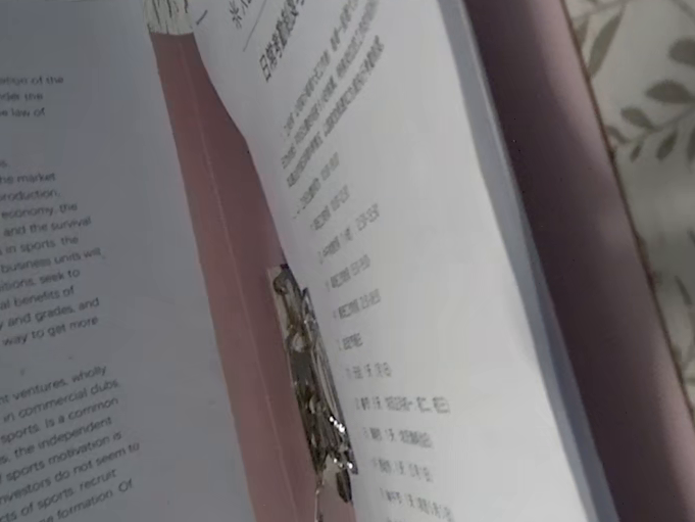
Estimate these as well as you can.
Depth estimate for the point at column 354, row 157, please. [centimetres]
18.4 cm.
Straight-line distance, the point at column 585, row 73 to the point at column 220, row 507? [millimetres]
247 mm.
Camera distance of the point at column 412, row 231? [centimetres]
15.5 cm.
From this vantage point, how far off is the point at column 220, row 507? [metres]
0.301 m.
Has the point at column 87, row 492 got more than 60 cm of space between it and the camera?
No.
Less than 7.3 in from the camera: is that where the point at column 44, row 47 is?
No.
